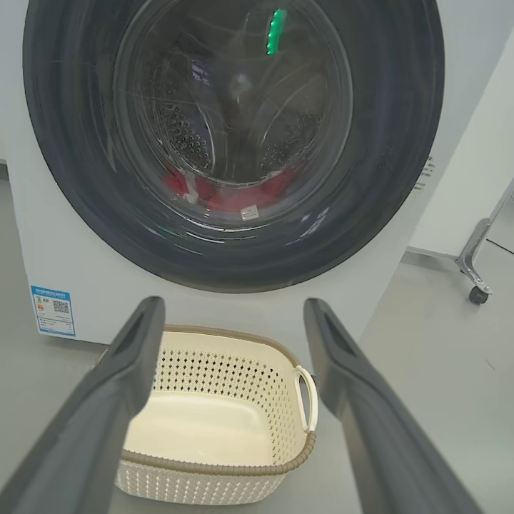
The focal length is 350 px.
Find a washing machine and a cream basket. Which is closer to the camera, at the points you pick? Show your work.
Washing machine: pixel (235, 129), depth ≈ 49.7 cm
Cream basket: pixel (219, 437), depth ≈ 57.7 cm
Depths: 49.7 < 57.7
Closer to the camera: washing machine
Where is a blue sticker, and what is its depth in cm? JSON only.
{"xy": [51, 300], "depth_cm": 60.8}
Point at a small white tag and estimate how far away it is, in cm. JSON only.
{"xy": [250, 213], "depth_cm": 51.9}
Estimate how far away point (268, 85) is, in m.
0.453
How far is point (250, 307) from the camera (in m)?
0.596
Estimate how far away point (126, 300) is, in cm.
59.4
